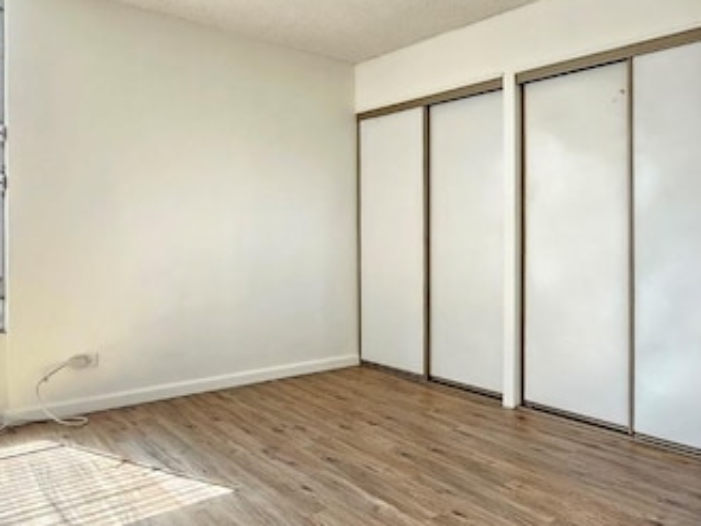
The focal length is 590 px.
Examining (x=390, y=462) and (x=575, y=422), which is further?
(x=575, y=422)

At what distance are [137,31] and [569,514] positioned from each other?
3.70 m

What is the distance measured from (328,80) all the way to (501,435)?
10.1 feet

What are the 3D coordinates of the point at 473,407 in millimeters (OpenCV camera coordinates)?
(801, 919, 3751)

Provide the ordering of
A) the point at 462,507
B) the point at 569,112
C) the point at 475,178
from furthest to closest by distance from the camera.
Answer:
the point at 475,178, the point at 569,112, the point at 462,507

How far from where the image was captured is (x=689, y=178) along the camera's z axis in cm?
281

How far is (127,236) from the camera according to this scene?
3.92m

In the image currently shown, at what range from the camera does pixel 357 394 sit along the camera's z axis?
4108mm

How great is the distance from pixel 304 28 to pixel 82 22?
4.57ft

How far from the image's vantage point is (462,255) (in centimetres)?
413

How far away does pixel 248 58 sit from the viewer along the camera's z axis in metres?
4.38

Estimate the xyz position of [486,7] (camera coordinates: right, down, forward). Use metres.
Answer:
(0.87, -1.63, 3.64)

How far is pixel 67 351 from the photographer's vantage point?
3.72 m

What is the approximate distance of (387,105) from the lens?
466 cm

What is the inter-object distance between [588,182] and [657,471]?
61.8 inches

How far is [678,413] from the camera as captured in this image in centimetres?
291

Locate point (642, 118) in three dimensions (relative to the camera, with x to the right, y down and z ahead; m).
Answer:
(1.57, -0.77, 3.01)

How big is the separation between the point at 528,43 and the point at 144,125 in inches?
99.5

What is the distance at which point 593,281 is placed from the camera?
3.31 metres

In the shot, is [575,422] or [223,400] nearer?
[575,422]

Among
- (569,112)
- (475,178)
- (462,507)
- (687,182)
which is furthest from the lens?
(475,178)

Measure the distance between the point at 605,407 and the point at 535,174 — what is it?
4.73ft

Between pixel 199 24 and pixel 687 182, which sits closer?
pixel 687 182
